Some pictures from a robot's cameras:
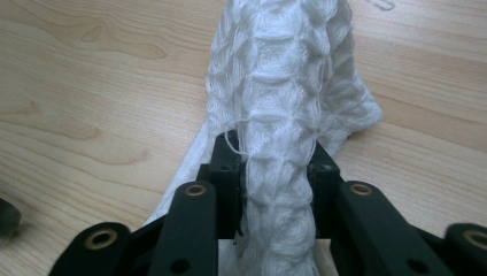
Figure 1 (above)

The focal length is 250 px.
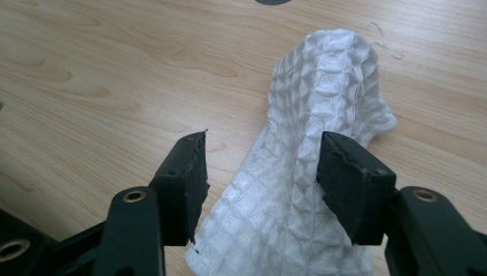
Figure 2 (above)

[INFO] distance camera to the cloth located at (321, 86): 0.10 m
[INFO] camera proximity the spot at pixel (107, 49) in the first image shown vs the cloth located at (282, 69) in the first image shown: the cloth located at (282, 69) in the first image shown
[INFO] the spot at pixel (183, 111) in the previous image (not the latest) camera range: 0.13 m
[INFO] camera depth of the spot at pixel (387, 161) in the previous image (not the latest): 0.11 m
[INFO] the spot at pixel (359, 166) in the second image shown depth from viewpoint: 0.07 m
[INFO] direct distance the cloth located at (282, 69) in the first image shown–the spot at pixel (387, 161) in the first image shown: 0.07 m
